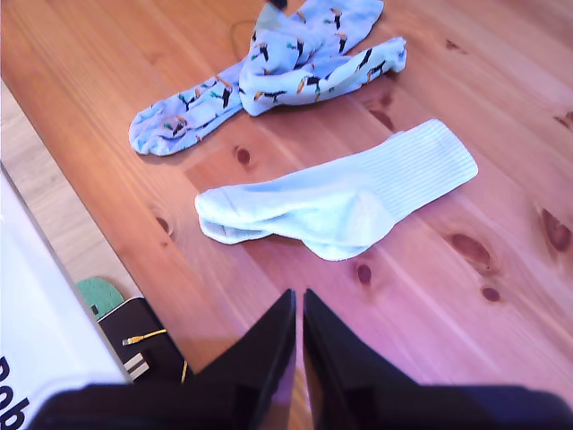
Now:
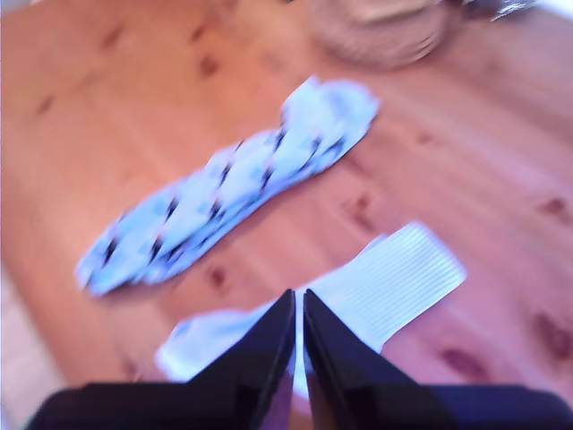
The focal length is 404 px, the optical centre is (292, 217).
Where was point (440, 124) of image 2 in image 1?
[469, 32]
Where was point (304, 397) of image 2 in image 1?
[319, 262]
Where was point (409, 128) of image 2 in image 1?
[438, 34]
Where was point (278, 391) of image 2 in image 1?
on the gripper
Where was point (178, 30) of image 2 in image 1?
out of view
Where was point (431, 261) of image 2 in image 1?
[448, 153]
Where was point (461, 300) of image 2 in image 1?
[472, 193]
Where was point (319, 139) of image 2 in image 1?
[347, 36]
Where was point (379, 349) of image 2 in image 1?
[391, 227]
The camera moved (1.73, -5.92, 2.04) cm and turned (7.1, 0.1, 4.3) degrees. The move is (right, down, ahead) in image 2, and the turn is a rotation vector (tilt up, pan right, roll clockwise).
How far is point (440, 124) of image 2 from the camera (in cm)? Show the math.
Match in image 1: (469, 32)
Lens distortion: small
Without the rotation = (469, 32) rotated by (-7.1, -0.1, -4.3) degrees = (448, 78)
Shift in y = 78 − 124 = -46 px
Pixels from centre = 78 − 217 = -139 px
Depth = (focal length × move down − pixels from centre × move ahead) ÷ shift = (404 × (-5.92) − (-139) × 2.04) ÷ (-46) = (-2391.68 − (-283.56)) ÷ (-46) = -2108.12 ÷ (-46) = 45.8 cm
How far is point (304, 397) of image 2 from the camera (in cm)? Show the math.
Match in image 1: (319, 262)
Lens distortion: small
Without the rotation = (319, 262) rotated by (-7.1, -0.1, -4.3) degrees = (324, 311)
Shift in y = 311 − 397 = -86 px
Pixels from centre = 311 − 217 = 94 px
Depth = (focal length × move down − pixels from centre × move ahead) ÷ shift = (404 × (-5.92) − 94 × 2.04) ÷ (-86) = (-2391.68 − 191.76) ÷ (-86) = -2583.44 ÷ (-86) = 30.0 cm
